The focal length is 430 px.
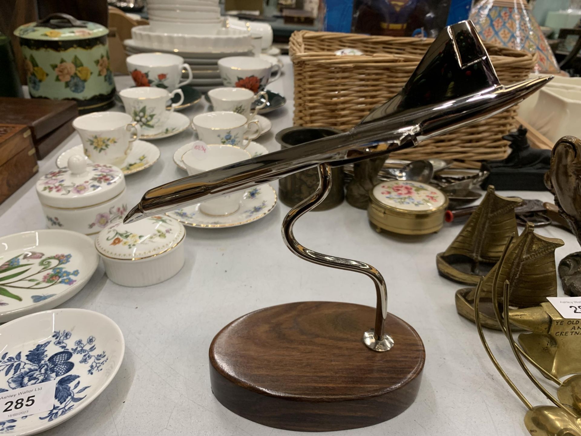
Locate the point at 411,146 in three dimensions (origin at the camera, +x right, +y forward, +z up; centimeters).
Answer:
(10, 34, 6)

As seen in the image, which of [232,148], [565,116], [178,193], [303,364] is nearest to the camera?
[178,193]

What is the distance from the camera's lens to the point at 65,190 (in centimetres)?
64

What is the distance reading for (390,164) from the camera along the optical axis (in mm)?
889

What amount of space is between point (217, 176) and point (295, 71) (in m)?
0.54

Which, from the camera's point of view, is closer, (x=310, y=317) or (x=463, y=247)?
(x=310, y=317)

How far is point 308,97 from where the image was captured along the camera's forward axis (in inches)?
32.9

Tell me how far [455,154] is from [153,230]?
0.63 meters

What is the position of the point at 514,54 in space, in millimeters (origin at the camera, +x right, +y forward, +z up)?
(460, 891, 337)

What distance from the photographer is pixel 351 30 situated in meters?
1.30

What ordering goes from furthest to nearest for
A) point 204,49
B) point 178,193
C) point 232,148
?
point 204,49 → point 232,148 → point 178,193

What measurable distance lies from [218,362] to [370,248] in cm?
34

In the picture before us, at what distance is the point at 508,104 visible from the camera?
331 millimetres

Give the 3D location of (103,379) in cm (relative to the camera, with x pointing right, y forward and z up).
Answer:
(-19, 44, -16)

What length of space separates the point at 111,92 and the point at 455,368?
1065 millimetres

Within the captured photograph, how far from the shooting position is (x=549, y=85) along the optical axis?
1.09 m

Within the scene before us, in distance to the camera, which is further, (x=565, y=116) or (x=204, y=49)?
(x=204, y=49)

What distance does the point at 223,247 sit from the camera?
69 centimetres

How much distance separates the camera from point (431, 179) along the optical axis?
0.85 meters

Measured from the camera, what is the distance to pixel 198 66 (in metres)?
1.27

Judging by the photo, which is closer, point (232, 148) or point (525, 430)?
point (525, 430)

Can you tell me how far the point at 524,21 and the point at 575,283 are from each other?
1.00m

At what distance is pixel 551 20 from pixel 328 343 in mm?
2474
